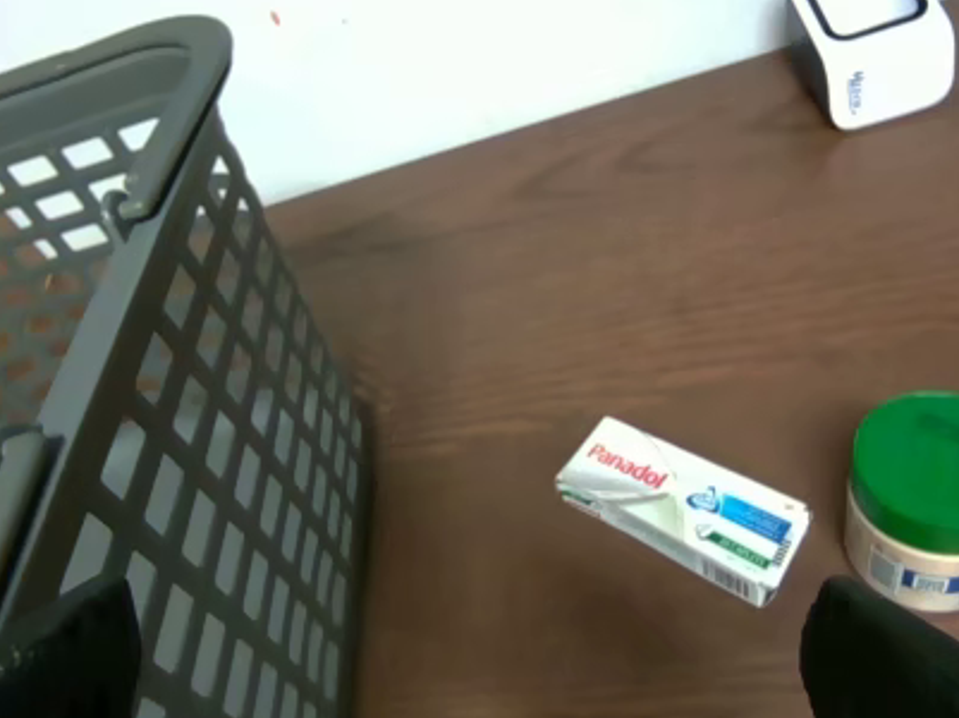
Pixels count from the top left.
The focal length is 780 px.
(1) Towing the white barcode scanner and the green-lidded jar away from the lens together, is the white barcode scanner the trailing one?
Solution: No.
(2) To slide the white barcode scanner toward the centre of the photo, which side of it should I push, left or right?
Solution: Right.
(3) If you crop this photo from the bottom edge upward, is the green-lidded jar the last of the two to be cut away, compared with the white barcode scanner?
Solution: No.
(4) Switching sharp focus from the white barcode scanner to the green-lidded jar, should the focus distance move farther or nearer?
Solution: Nearer.
(5) Sweeping a ruler's edge top-to-bottom across the picture, which object does it meet first, the green-lidded jar or the white barcode scanner?
Solution: The white barcode scanner.
